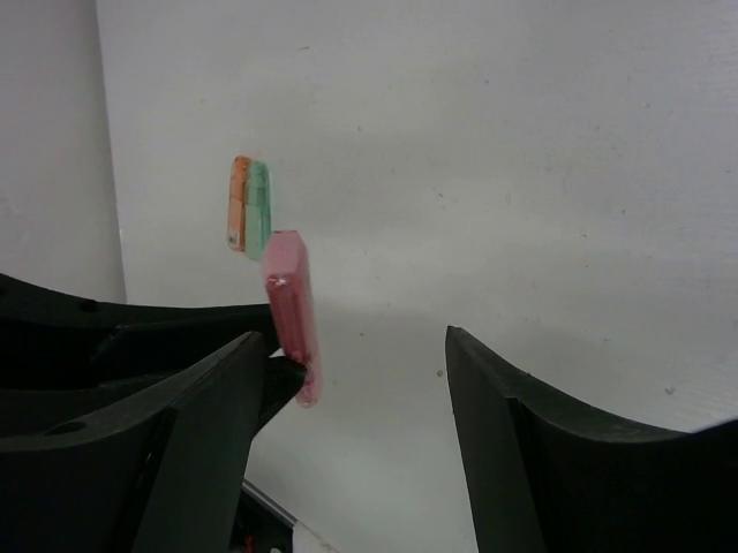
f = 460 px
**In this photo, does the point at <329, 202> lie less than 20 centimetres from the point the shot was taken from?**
No.

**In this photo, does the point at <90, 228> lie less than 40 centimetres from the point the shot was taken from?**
No.

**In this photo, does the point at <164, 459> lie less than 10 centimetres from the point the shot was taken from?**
Yes.

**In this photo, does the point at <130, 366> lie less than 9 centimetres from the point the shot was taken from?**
No.

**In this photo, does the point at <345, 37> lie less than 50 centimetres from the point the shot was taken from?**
Yes.

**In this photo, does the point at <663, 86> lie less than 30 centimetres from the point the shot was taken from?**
Yes.

